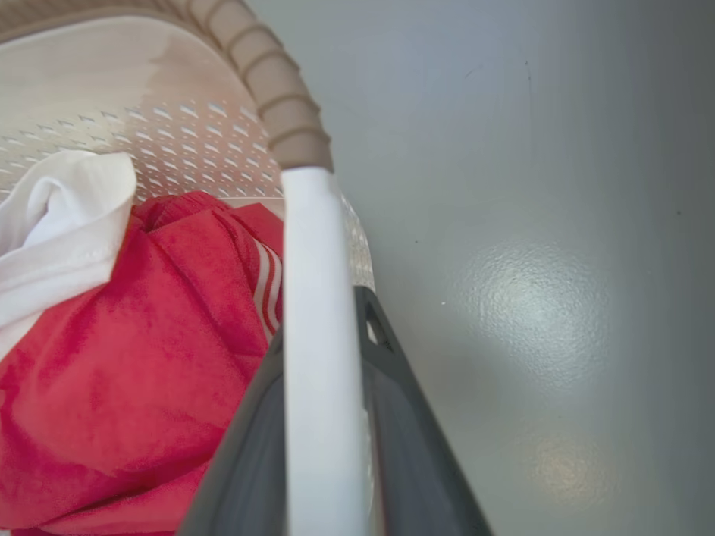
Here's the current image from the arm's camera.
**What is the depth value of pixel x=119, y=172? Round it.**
6 in

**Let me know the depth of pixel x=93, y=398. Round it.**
6 in

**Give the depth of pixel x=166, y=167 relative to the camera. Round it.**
7 in

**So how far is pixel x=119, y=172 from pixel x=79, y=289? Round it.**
2 in

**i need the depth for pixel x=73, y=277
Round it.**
6 in

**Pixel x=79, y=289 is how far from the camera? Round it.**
6 in

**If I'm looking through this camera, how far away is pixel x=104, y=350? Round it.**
6 in

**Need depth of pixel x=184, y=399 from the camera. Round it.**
5 in

